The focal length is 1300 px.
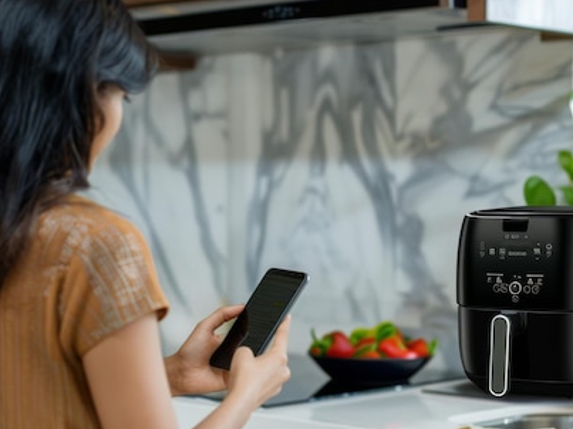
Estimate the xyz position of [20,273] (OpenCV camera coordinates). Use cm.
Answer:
(-25, 5, 120)

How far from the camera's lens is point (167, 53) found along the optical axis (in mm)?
2809

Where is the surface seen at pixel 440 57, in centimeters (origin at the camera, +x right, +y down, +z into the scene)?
(30, -31, 255)

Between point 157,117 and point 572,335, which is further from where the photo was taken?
point 157,117

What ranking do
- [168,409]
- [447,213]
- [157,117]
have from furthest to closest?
1. [157,117]
2. [447,213]
3. [168,409]

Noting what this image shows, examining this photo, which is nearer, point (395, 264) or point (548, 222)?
point (548, 222)

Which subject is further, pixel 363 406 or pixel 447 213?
pixel 447 213

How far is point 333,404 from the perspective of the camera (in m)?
2.06

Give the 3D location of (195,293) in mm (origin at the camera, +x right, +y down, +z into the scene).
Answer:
(-209, 181, 2979)

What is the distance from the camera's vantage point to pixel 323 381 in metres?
2.34

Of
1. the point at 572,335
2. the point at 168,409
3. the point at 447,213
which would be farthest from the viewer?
the point at 447,213

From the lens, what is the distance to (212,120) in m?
2.94

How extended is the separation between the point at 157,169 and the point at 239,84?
1.03 ft

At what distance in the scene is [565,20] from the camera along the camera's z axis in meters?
2.23

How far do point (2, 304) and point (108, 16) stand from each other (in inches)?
11.6

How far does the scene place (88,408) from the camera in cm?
121

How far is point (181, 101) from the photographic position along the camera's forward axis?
2988 millimetres

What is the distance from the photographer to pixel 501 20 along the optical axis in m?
2.03

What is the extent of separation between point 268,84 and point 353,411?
103 centimetres

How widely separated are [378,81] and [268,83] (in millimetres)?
292

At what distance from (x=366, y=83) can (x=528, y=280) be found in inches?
34.3

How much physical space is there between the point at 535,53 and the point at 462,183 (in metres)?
0.29

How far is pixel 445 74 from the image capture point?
2550 mm
